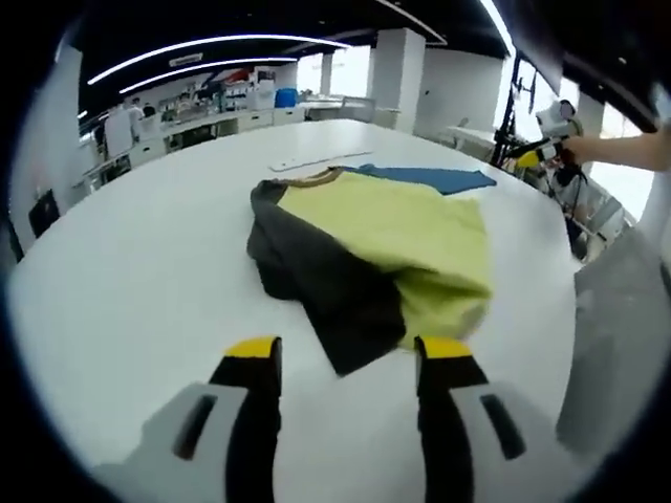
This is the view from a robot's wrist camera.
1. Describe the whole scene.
A multicoloured garment lies crumpled on a large white table, with two yellow-tipped gripper fingers in the foreground. Behind it is a bright room with cluttered counters, windows and long ceiling lights. At the right, an arm reaches in near another yellow-tipped device.
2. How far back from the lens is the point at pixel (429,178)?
45.0 cm
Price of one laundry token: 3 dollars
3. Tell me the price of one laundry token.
One laundry token costs 3 dollars.
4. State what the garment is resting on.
The garment is resting on a white table.
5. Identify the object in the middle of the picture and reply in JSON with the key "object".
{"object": "garment"}
